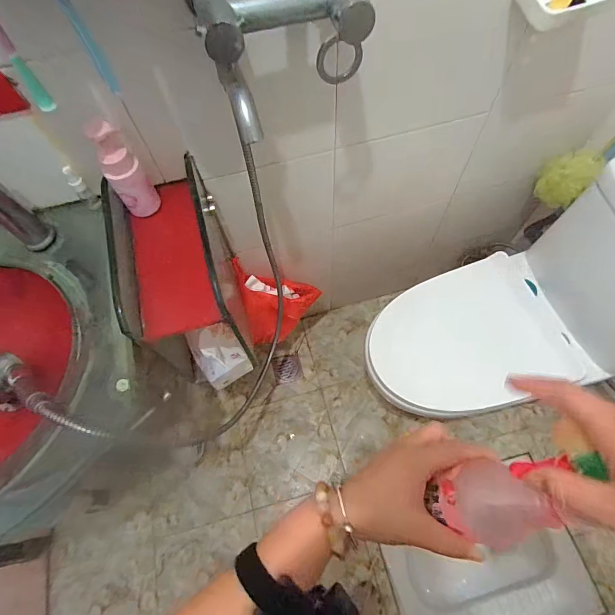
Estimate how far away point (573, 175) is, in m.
0.853
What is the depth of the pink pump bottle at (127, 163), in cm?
59.3
